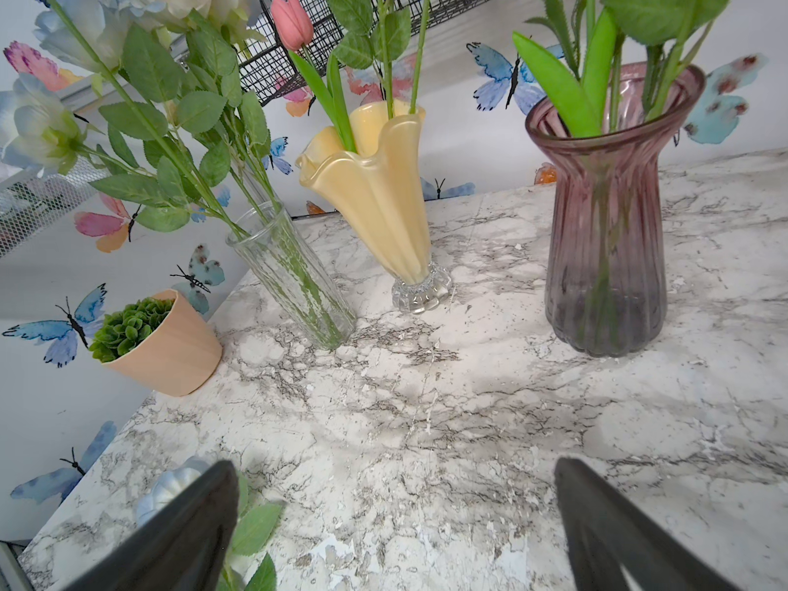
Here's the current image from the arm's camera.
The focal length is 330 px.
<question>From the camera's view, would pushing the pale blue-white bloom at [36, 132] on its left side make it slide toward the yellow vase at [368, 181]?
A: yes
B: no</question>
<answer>A</answer>
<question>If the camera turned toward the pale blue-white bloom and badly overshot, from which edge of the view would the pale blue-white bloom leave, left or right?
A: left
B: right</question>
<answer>B</answer>
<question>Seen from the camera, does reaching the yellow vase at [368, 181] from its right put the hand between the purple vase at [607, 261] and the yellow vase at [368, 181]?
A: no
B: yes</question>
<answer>B</answer>
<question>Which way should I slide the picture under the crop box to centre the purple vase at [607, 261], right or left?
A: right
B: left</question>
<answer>B</answer>
